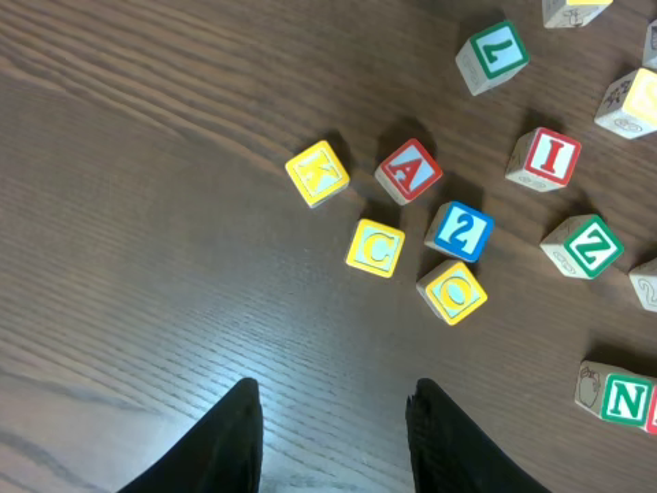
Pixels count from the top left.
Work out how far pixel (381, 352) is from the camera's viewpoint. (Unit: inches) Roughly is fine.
12
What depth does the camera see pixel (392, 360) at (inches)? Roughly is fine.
12
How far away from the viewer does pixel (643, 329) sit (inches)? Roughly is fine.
12
